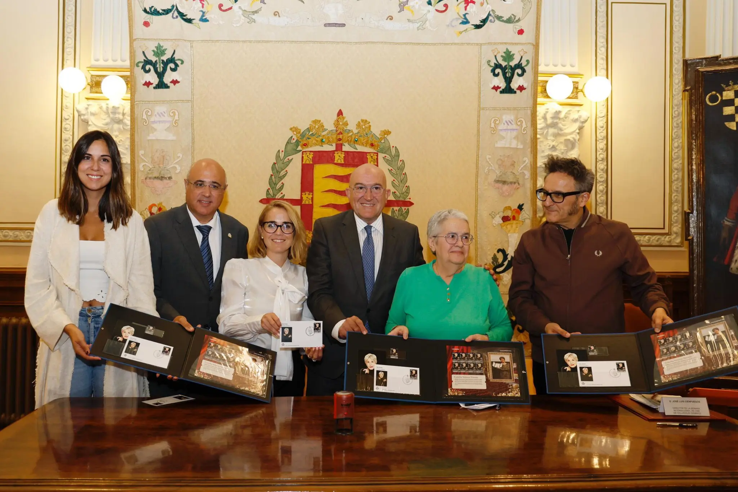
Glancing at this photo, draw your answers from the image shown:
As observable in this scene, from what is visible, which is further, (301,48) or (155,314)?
(301,48)

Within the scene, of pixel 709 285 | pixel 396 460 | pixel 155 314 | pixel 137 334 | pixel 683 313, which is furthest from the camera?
pixel 683 313

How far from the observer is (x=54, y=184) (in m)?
5.24

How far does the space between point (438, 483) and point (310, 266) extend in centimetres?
176

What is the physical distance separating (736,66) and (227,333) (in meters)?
4.16

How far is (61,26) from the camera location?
521cm

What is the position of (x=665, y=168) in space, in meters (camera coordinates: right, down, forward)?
(2.74, -0.72, 5.48)

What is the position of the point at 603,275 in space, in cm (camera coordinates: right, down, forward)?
(121, 15, 306)

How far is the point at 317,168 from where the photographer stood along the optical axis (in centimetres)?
494

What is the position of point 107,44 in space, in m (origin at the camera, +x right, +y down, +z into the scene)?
(-2.29, -1.76, 5.20)

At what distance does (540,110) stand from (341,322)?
3.33m

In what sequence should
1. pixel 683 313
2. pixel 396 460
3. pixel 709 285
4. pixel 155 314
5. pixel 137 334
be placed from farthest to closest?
1. pixel 683 313
2. pixel 709 285
3. pixel 155 314
4. pixel 137 334
5. pixel 396 460

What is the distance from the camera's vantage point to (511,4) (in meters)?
4.91

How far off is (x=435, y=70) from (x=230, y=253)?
2.53m

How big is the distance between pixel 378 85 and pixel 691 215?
269 centimetres

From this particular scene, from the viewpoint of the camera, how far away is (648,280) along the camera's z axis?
3.08m

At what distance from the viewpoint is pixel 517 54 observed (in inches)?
194

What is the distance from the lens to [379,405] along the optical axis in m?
2.54

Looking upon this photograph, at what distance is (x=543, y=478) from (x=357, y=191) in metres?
1.96

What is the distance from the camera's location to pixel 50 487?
67.7 inches

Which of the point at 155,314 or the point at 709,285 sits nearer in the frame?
the point at 155,314

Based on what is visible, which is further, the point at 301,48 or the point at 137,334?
the point at 301,48

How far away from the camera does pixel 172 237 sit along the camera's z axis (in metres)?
3.36
